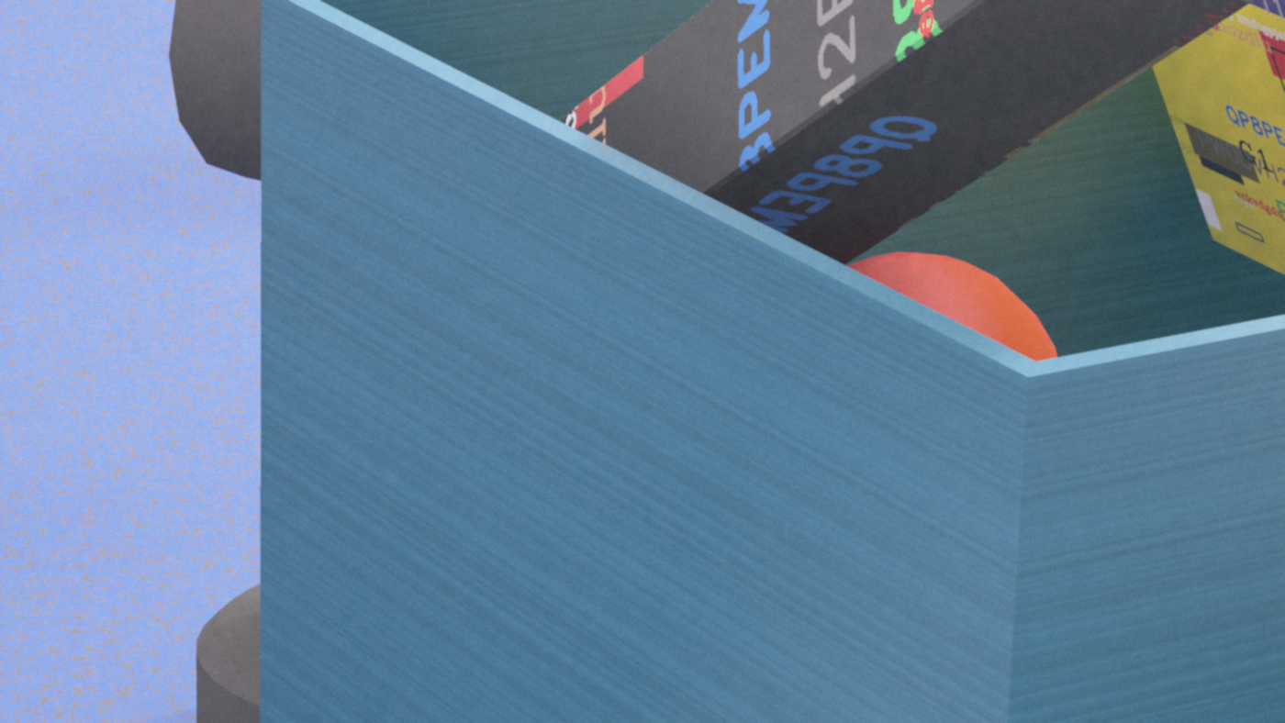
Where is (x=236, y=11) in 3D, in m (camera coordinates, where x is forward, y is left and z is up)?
(1.055, 0.090, 0.077)

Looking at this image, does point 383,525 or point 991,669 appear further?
point 383,525

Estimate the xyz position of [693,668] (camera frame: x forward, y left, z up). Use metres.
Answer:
(0.852, -0.009, -0.055)

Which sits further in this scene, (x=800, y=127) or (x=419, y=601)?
(x=419, y=601)

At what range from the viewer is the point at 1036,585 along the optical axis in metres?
0.76

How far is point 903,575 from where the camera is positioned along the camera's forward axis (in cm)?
78.8

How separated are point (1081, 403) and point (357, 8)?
25.5cm

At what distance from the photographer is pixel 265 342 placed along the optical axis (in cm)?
97.9

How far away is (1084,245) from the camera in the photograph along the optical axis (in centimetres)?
108.4

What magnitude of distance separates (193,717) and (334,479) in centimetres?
21.1

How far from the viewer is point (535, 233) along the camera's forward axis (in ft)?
2.88

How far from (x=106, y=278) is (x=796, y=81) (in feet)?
2.08

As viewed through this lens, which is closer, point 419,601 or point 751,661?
point 751,661

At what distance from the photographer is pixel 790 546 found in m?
0.82

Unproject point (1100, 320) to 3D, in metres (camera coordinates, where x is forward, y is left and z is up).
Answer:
(1.093, -0.105, 0.009)

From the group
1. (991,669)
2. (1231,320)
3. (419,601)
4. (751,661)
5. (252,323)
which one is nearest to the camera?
(991,669)

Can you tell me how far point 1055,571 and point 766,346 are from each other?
0.249 feet

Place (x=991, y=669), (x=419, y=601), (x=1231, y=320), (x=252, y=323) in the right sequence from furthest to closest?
(x=252, y=323), (x=1231, y=320), (x=419, y=601), (x=991, y=669)

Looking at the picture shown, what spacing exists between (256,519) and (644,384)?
445mm

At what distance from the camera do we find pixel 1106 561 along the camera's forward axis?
770mm

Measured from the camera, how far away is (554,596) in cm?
89.1

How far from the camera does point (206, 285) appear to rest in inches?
57.67

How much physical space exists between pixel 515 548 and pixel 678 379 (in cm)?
7.5
